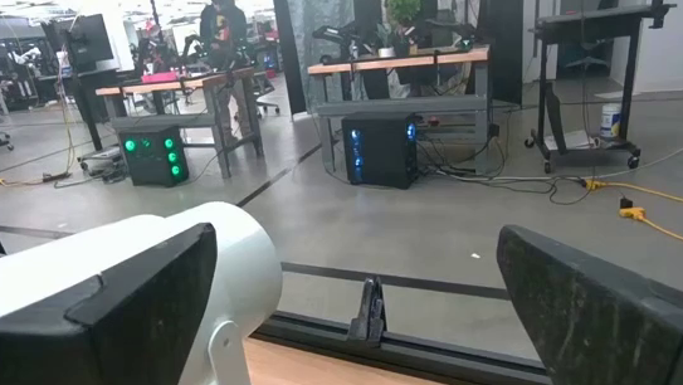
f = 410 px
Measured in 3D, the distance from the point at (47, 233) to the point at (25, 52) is 272 cm.
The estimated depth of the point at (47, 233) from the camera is 281 cm.
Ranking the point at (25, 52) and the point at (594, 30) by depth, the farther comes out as the point at (25, 52).
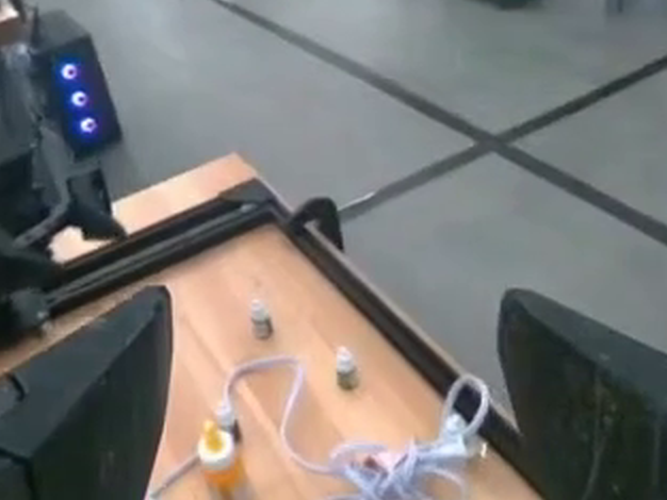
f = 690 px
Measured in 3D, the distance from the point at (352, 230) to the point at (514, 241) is 50 cm.
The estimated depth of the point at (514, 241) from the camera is 217 cm.
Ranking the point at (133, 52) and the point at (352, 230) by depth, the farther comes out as the point at (133, 52).
